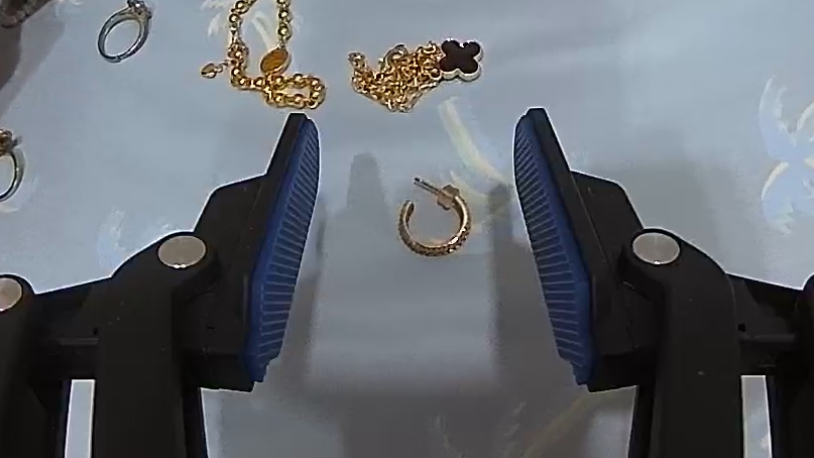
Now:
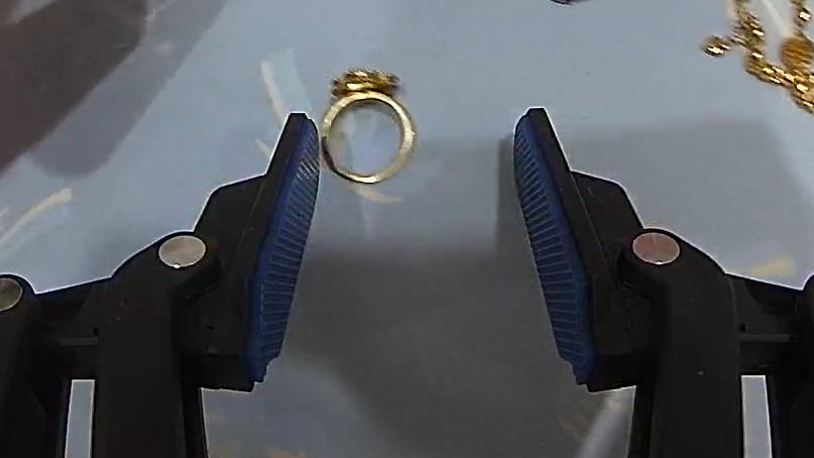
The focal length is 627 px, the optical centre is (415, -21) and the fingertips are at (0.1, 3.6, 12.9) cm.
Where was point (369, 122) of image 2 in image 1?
[0, 163]
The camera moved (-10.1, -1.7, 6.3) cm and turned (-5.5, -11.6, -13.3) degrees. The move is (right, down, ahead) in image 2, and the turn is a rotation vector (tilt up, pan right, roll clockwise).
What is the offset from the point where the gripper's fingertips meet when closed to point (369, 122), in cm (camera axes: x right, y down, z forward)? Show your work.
Match in image 1: (0, 163)
Lens distortion: too large to triangulate
Depth ≈ 13.9 cm
Right of the camera = (x - centre x) × depth / focal length = (369 - 415) × 13.9 / 627 = -1.0 cm
Down from the camera = (y - centre y) × depth / focal length = (122 - (-21)) × 13.9 / 627 = 3.2 cm
From the fingertips = (right, down, depth) - fingertips = (-1.0, 3.2, 13.9) - (0.1, 3.6, 12.9) = (-1.1, -0.4, 1.0) cm
Would the fingertips close on that exact spot? maybe
